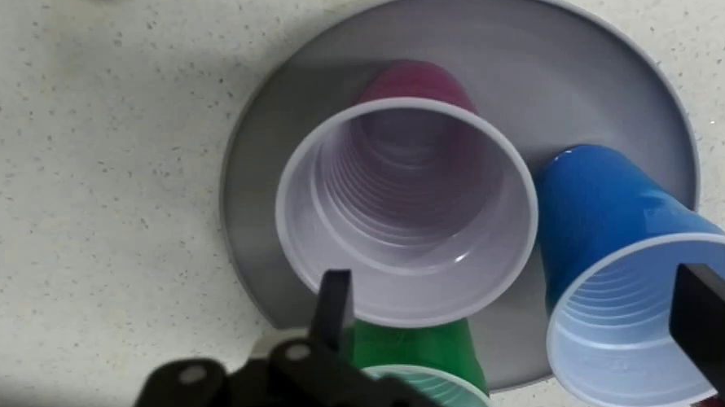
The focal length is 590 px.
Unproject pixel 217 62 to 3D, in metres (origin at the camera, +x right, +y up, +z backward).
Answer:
(-0.074, 0.072, -0.313)

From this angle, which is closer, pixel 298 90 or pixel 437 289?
pixel 437 289

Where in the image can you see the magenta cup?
(409, 215)

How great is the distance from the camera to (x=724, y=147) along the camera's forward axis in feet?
1.03

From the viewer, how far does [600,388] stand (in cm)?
25.3

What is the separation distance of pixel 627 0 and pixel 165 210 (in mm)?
276

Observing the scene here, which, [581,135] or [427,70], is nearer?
[427,70]

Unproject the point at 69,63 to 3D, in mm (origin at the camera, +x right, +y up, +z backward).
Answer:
(-151, 72, -321)

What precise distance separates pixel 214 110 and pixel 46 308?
196mm

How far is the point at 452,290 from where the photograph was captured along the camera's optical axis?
237 mm

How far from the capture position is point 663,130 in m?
0.30

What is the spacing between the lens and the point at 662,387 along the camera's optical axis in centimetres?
25.4

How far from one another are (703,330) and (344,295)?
0.09m

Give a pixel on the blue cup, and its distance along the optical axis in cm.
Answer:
[608,206], 24.5 cm

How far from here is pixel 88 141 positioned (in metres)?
0.34

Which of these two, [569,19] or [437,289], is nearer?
[437,289]

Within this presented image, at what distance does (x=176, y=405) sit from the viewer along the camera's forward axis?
98mm

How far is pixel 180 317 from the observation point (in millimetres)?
404

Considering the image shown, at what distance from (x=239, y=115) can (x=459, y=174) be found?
0.379ft
